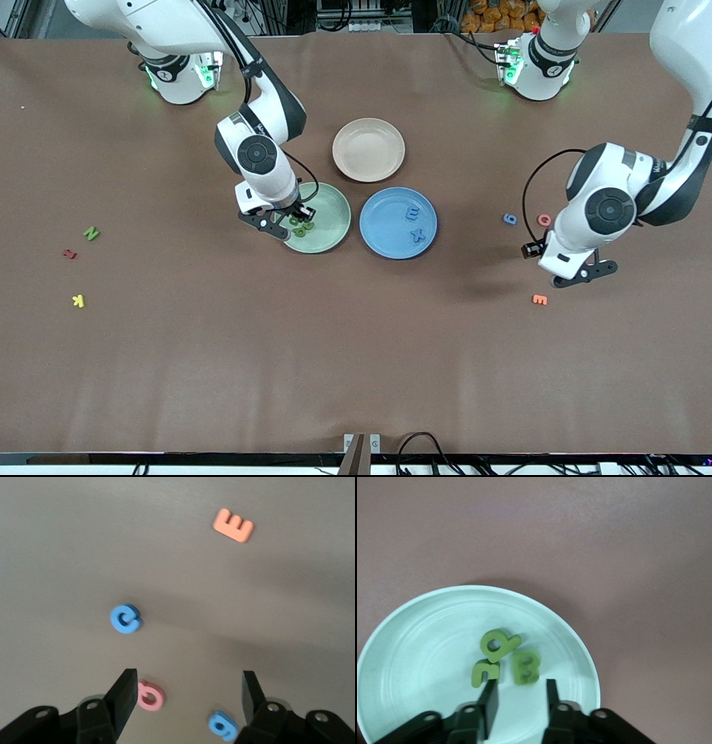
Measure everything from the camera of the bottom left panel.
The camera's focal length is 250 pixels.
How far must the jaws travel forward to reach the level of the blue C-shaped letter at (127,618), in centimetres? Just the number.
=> 10.4
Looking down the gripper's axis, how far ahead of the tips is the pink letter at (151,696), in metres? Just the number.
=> 0.120
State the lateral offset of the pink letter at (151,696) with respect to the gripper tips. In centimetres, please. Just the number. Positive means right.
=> -5.3
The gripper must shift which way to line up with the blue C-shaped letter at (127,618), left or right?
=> left
